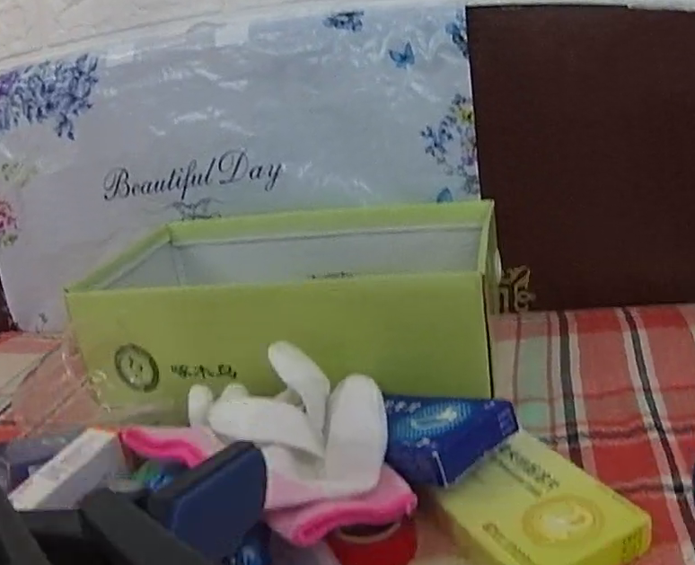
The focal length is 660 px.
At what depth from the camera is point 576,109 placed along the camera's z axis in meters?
0.473

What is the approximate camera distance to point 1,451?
28.7 centimetres

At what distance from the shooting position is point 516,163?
1.626ft

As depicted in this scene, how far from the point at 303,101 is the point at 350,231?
0.357ft

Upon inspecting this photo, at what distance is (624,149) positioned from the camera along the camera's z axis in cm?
47.4

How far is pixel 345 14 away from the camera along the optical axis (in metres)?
0.492

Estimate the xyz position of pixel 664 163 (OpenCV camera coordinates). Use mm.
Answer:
(242, -94, 469)

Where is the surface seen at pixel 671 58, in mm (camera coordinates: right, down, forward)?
(241, -174, 446)

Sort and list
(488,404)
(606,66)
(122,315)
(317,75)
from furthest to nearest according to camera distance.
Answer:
(317,75) > (606,66) > (122,315) > (488,404)

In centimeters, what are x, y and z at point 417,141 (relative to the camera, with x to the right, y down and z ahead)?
(5.3, -10.8, 50.5)

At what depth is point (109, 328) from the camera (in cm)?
42.3

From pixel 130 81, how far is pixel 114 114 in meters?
0.033

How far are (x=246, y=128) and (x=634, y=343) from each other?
34.1 cm

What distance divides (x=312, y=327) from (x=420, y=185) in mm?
182

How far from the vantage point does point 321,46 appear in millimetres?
499

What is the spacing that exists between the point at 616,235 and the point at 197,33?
382mm

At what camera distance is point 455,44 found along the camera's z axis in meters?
0.477

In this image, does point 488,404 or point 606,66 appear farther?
point 606,66

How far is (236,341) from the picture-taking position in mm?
401

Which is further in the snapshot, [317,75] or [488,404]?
[317,75]

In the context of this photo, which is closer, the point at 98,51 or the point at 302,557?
the point at 302,557

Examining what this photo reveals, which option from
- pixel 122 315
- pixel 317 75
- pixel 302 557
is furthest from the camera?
pixel 317 75

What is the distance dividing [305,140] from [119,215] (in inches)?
7.44
